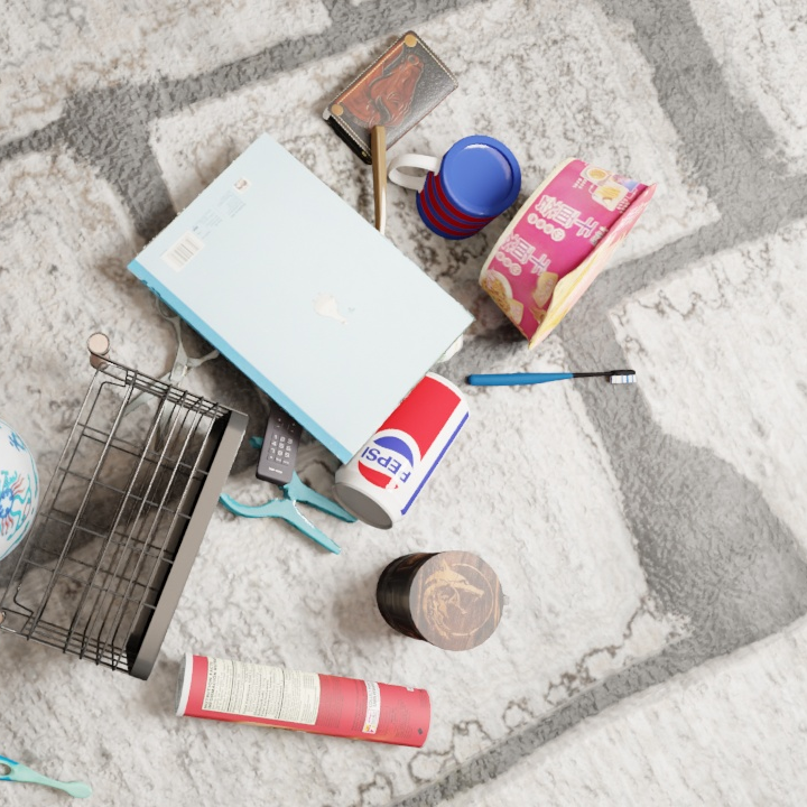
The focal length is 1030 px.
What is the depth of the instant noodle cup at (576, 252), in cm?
91.7
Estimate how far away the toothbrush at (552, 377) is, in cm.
97.2
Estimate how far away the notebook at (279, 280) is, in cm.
88.9
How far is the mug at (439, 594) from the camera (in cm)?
87.8
